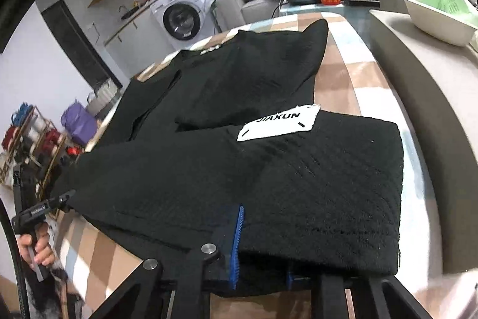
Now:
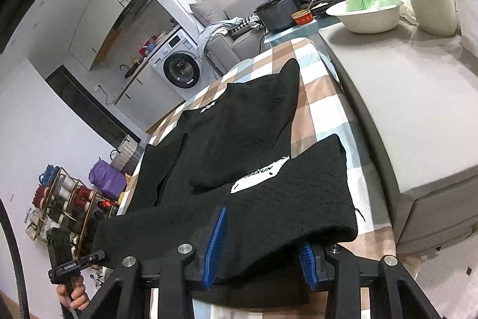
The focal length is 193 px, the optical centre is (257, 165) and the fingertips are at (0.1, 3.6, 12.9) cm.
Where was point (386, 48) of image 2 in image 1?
[458, 62]
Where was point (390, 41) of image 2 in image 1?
[461, 58]
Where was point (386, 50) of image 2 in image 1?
[458, 64]
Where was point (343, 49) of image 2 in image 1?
[407, 38]
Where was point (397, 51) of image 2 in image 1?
[472, 72]
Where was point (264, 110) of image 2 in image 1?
[283, 58]
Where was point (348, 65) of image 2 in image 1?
[419, 53]
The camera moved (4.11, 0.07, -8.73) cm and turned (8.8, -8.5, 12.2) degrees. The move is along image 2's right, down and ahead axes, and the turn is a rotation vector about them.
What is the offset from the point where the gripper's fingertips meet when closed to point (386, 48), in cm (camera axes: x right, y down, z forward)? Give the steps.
In image 1: (458, 62)
Lens distortion: too large to triangulate
Depth ≈ 16.7 cm
Right of the camera ≈ 16.1 cm
Down from the camera ≈ -14.7 cm
Offset = (right, down, depth) - fingertips = (16.1, -14.7, 16.7) - (0.1, 3.6, 12.9) = (16.0, -18.3, 3.8) cm
Between the fingers? no
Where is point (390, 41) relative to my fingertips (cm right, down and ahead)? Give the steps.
In image 1: (461, 58)
Lens distortion: too large to triangulate
Depth ≈ 16.9 cm
Right of the camera ≈ 17.6 cm
Down from the camera ≈ -16.4 cm
Offset = (right, down, depth) - fingertips = (17.6, -16.4, 16.9) - (0.1, 3.6, 12.9) = (17.5, -20.0, 4.0) cm
Between the fingers? no
